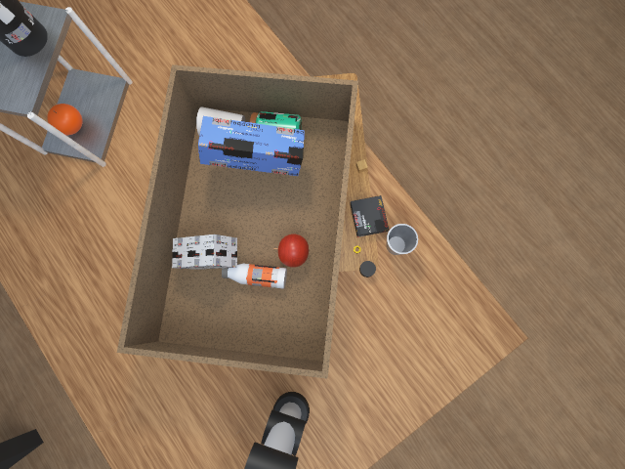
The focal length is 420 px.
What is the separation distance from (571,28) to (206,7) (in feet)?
5.88

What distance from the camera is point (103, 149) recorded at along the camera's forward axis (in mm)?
1041

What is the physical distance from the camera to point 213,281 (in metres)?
0.98

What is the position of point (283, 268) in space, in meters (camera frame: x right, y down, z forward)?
(-0.065, 0.076, 0.952)

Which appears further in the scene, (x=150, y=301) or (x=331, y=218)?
(x=331, y=218)

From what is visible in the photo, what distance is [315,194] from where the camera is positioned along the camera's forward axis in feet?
3.33

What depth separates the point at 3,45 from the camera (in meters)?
0.82

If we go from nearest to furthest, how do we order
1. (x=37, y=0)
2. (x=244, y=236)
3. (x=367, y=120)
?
1. (x=244, y=236)
2. (x=37, y=0)
3. (x=367, y=120)

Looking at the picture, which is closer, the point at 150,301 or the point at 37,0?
the point at 150,301

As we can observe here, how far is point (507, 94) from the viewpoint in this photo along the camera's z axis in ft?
6.42

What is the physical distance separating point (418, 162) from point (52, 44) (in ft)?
4.83

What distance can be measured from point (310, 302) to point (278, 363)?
7.44 inches

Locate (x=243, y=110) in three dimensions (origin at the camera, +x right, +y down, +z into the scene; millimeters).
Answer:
(-172, -309, 1056)

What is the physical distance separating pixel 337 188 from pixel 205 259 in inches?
13.93

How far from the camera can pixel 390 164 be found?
6.277ft

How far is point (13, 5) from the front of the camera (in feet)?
2.40

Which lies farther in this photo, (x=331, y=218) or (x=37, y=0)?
(x=37, y=0)

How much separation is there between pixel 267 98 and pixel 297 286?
17.39 inches

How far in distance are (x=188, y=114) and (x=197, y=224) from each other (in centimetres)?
26.0

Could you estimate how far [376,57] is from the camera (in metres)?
2.02

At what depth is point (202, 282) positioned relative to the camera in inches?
38.72

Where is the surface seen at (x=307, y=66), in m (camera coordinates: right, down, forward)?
(-0.026, -0.800, 2.017)

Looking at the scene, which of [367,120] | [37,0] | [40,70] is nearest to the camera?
[40,70]
